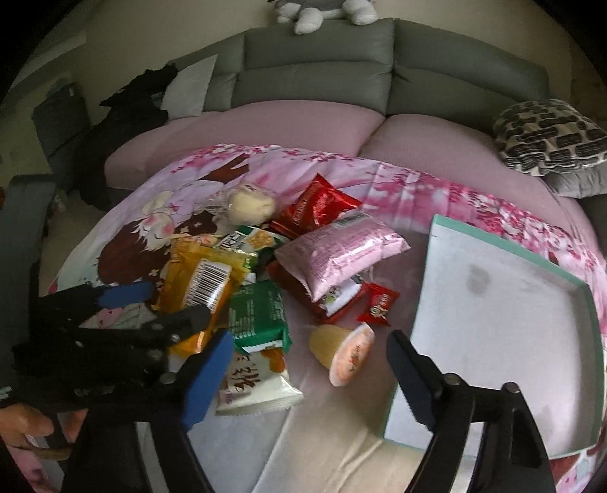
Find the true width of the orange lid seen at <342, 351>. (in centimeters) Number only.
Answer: 4.4
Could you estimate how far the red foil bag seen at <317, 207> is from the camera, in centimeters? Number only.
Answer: 23.1
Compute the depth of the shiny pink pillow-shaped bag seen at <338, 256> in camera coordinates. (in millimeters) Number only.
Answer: 165
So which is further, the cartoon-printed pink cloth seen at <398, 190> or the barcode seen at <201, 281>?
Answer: cartoon-printed pink cloth
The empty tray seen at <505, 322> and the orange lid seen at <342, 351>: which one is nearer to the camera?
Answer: orange lid
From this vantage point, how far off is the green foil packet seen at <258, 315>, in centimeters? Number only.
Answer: 15.8
